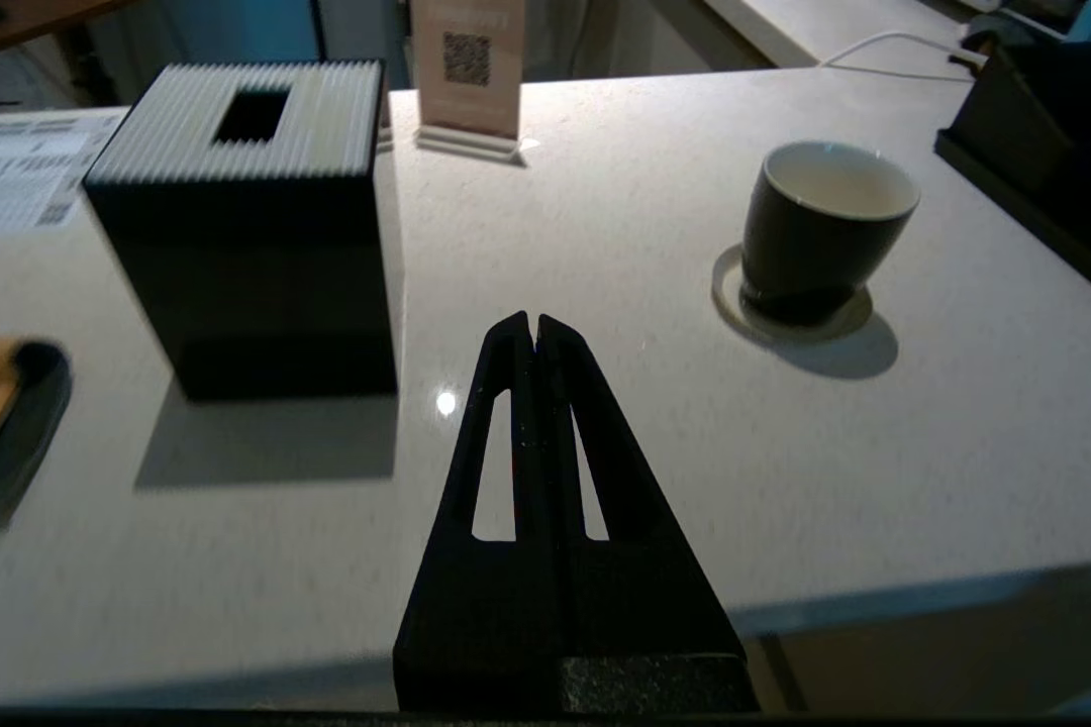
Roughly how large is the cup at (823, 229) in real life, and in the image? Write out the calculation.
True size ≈ 12.0 cm
Opposite edges: (793, 323), (852, 145)
Size in the image = √((852 − 793)² + (323 − 145)²) = 188 px
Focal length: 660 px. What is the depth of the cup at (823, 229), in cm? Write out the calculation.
Depth = focal length × true size ÷ size in the image = 660 × 12.0 ÷ 188 = 42.1 cm
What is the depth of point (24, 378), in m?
0.370
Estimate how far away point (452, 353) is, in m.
0.429
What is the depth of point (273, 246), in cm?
30.0
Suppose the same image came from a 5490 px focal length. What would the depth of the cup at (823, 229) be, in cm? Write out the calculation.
Depth = focal length × true size ÷ size in the image = 5490 × 12.0 ÷ 188 = 350.4 cm
